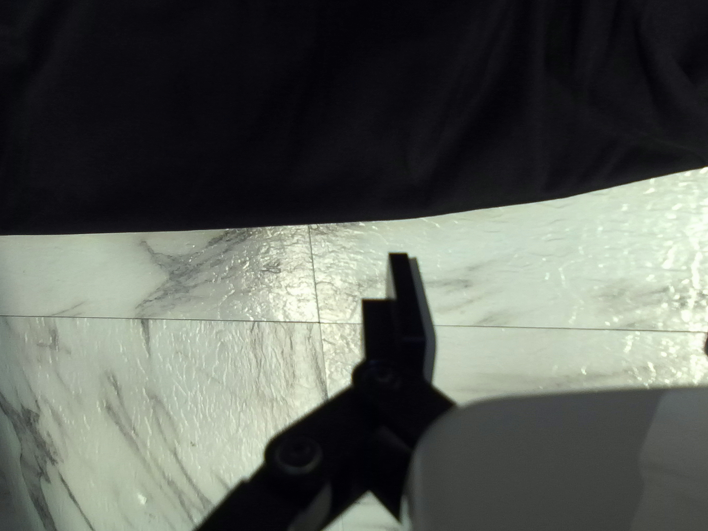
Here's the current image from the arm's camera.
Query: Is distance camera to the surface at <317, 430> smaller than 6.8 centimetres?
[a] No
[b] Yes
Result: a
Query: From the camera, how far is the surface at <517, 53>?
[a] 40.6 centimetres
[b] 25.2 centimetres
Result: b
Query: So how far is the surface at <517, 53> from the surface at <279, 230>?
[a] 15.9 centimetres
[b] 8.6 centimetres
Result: a
